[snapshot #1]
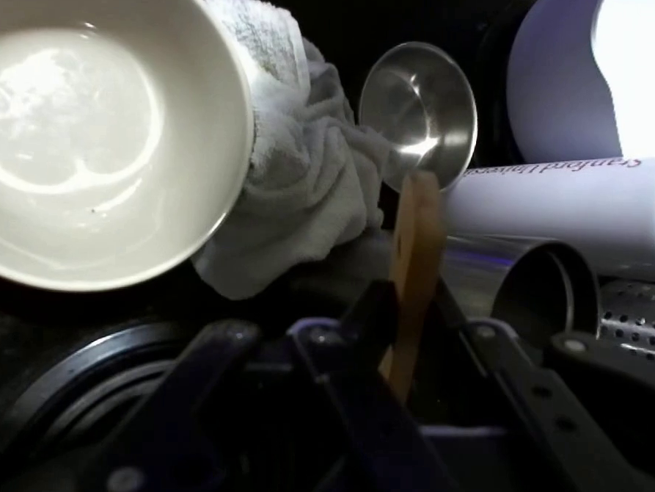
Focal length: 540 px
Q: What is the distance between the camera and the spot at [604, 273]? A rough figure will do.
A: Roughly 33 cm
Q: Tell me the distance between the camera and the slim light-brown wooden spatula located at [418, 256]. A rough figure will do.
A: Roughly 14 cm
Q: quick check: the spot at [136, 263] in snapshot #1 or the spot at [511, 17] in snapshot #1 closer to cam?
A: The spot at [136, 263] in snapshot #1
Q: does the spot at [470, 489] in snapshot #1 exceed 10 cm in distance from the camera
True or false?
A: False
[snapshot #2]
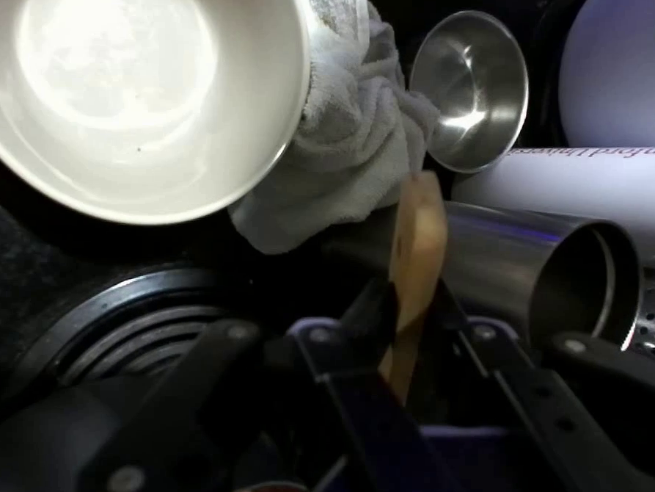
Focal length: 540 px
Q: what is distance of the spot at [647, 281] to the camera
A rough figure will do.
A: Roughly 53 cm
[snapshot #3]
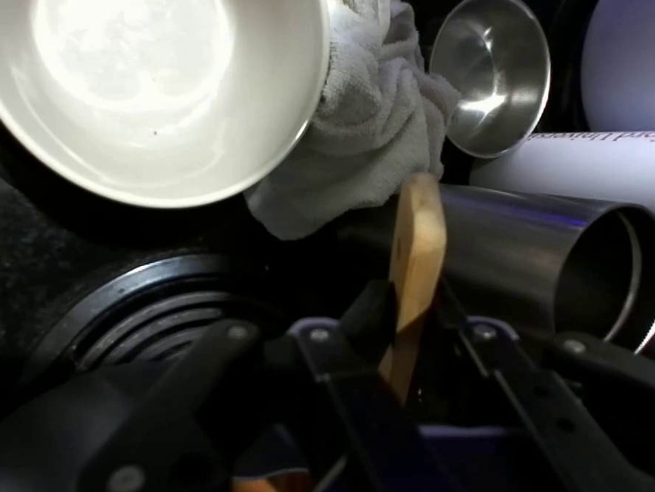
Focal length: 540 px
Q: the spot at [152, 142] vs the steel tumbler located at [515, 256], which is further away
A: The spot at [152, 142]
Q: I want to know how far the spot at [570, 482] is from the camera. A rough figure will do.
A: Roughly 8 cm
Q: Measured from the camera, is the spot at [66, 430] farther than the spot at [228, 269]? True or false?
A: False
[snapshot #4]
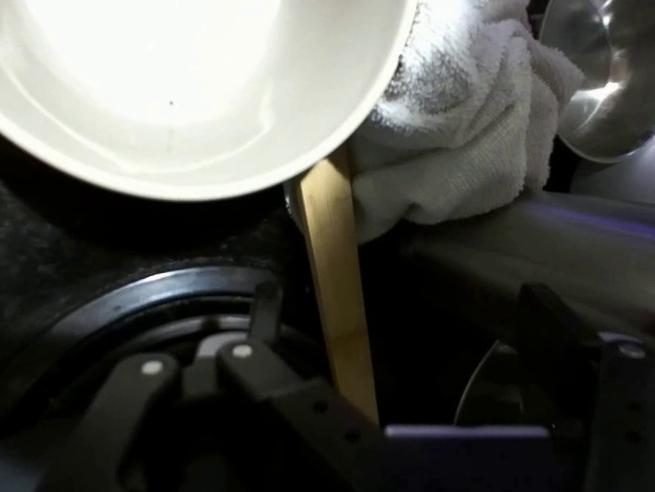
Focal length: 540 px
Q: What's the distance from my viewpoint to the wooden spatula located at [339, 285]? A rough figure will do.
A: Roughly 27 cm
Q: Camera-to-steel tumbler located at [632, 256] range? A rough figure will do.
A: Roughly 18 cm
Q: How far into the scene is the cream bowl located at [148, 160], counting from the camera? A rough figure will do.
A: Roughly 19 cm
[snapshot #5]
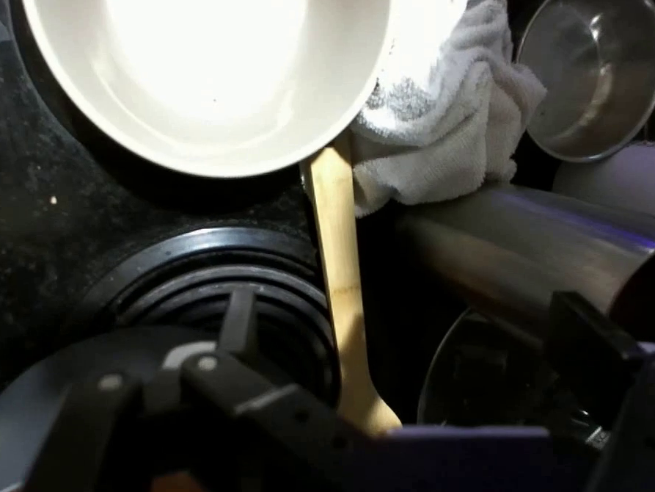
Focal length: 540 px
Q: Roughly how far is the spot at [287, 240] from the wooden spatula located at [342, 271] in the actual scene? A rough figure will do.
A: Roughly 4 cm
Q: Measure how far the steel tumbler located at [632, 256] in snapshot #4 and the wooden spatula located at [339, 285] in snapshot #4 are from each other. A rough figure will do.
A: Roughly 13 cm
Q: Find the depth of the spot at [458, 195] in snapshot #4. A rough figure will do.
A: Roughly 22 cm
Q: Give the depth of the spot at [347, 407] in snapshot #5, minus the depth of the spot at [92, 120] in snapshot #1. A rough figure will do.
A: 9 cm
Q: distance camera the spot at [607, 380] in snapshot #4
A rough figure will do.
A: Roughly 12 cm
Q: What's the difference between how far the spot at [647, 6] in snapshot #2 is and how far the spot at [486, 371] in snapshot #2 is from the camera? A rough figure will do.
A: Roughly 26 cm
